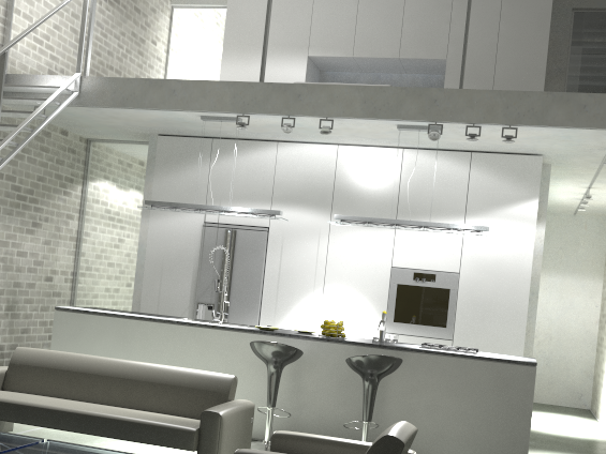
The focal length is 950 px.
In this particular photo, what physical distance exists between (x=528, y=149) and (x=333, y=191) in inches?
80.4

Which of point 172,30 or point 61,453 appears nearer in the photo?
point 61,453

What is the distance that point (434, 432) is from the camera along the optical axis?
806cm

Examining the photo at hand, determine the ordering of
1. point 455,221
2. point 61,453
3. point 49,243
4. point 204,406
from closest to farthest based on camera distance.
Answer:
1. point 61,453
2. point 204,406
3. point 455,221
4. point 49,243

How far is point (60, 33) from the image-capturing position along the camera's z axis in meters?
10.9

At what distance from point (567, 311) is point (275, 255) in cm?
659

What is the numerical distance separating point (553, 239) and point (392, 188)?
19.6 ft

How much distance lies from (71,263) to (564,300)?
7.88 meters

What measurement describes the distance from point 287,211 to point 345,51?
3.15m

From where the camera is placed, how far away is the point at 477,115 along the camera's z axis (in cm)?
862

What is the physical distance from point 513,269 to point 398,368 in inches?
90.9

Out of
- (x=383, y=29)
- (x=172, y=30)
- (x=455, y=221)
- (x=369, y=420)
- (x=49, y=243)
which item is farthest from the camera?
(x=172, y=30)

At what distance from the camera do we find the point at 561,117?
8.46m

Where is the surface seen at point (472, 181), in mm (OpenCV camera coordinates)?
(1738, -464, 10067)

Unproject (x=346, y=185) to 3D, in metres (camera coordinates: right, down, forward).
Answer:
(0.47, -0.44, 10.35)

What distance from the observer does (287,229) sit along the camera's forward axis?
34.3 feet

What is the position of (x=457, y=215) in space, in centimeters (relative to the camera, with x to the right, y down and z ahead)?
(159, -11, 1006)

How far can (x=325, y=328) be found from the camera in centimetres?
861

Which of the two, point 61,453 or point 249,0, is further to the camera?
point 249,0

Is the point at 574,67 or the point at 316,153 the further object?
the point at 574,67

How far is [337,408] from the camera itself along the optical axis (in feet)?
27.0

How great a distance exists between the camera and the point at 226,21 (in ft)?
42.9

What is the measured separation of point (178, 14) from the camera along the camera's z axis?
14183 mm
